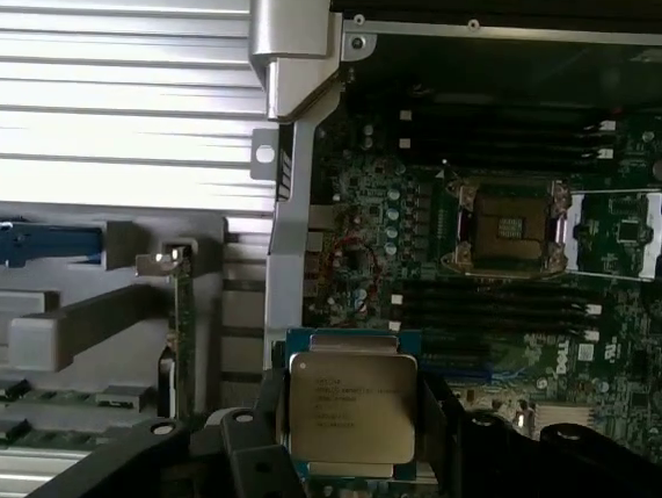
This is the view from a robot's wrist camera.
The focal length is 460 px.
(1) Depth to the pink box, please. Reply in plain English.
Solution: I don't see any pink box in this image.
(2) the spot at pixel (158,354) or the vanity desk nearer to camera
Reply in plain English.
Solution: I'd need a view that shows the vanity desk, and this one doesn't.
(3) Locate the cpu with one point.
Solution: (351,408)
